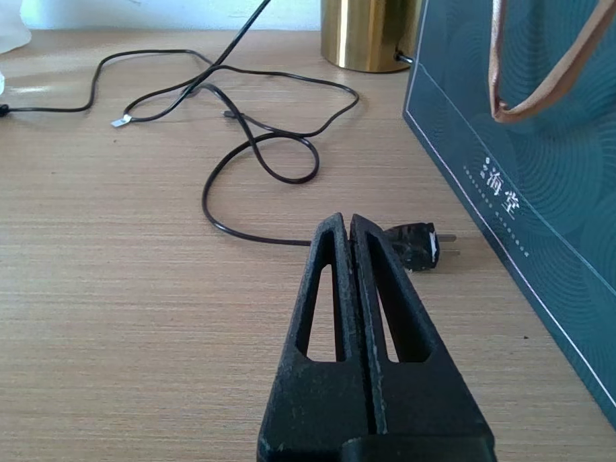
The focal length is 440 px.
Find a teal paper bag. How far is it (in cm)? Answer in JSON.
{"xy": [592, 202], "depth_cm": 20.9}
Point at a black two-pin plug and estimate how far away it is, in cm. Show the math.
Position in the image: (417, 245)
Opposite edges: (417, 222), (425, 269)
Span in the image = √((425 - 417)² + (269 - 222)²) = 48 px
Real span ≈ 3.1 cm
Distance from the camera = focal length · real span / span in the image = 440 · 3.1 / 48 = 28.4 cm
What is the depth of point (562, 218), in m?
0.231
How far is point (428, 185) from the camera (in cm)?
35.2
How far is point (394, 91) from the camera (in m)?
0.446
